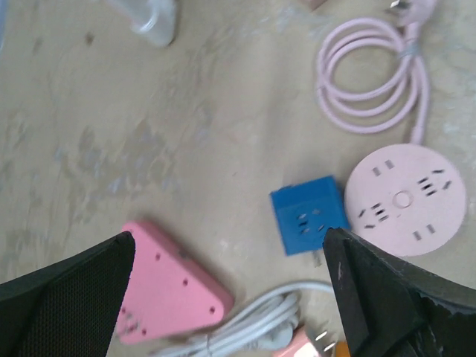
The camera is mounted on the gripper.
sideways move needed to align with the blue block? Right by 5.6 cm.
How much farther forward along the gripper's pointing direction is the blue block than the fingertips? 8.8 cm.
